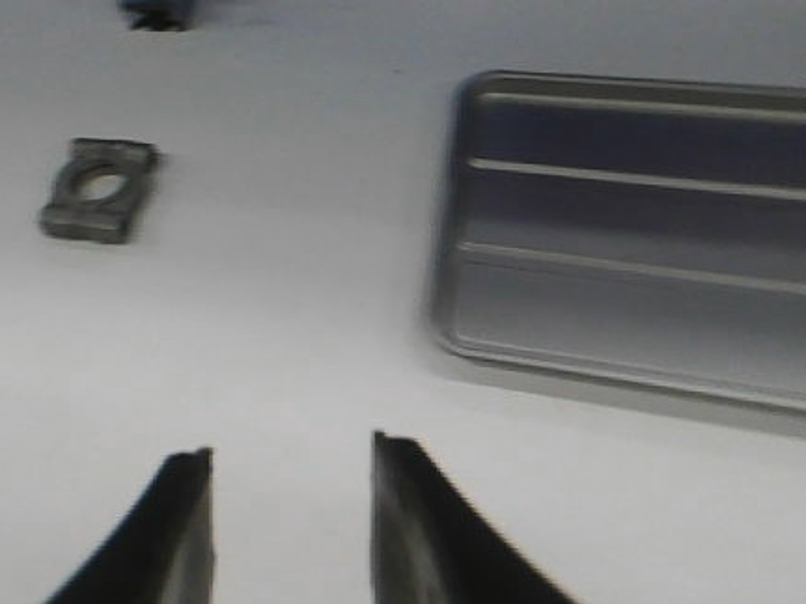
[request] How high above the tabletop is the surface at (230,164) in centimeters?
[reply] It's 0.0 centimeters up.
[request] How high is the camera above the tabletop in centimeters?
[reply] It's 29.9 centimeters up.
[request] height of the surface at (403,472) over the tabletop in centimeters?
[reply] Its height is 19.5 centimeters.
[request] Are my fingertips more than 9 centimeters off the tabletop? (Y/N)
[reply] Y.
